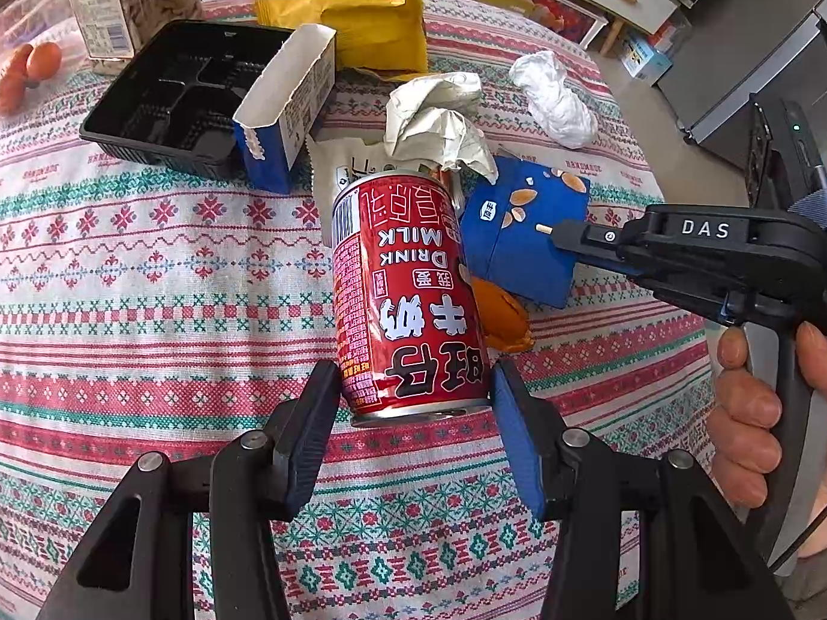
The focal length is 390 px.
Can you estimate how wide the red can actually is in centimetres? Answer: Approximately 4.0 centimetres
What's the z-distance of the yellow bag located at [379, 28] from the camera in centimetres? Answer: Approximately 22.4 centimetres
How far from the camera would you say the red can is in centimetres? Answer: Approximately 9.8 centimetres
